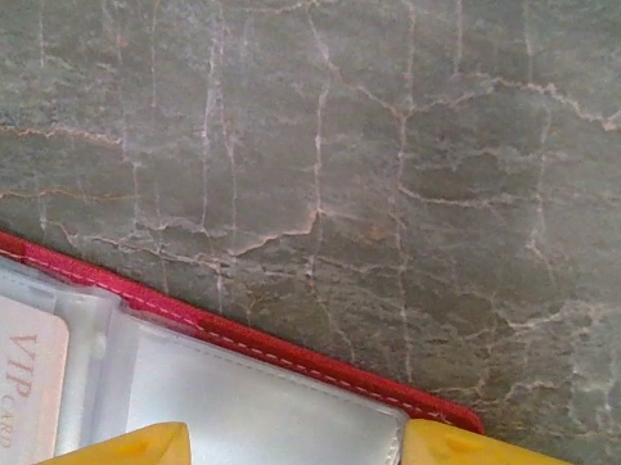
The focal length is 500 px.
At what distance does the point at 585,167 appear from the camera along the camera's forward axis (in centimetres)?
8.1

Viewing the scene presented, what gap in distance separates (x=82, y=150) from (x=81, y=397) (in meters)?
0.05

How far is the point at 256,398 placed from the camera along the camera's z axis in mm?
99

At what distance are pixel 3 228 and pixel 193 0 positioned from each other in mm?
66

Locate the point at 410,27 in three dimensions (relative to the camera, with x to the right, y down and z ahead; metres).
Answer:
(0.016, -0.033, 0.083)

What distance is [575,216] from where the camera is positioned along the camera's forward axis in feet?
0.27

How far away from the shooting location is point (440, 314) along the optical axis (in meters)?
0.09

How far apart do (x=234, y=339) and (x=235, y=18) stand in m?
0.06

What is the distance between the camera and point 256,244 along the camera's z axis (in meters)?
0.10

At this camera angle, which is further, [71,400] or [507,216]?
[71,400]

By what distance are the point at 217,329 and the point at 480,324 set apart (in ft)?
0.16

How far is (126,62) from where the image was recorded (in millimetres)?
95

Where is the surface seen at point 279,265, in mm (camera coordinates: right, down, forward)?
(-6, 6, 96)

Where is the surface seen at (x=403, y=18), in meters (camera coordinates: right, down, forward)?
(0.015, -0.034, 0.083)

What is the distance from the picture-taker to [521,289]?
0.283 ft

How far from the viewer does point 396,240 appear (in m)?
0.09

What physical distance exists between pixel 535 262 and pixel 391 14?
0.05 meters

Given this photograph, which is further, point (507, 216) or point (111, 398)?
point (111, 398)

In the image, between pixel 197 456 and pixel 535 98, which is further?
pixel 197 456

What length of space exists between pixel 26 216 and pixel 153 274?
33 millimetres

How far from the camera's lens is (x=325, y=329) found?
96 millimetres
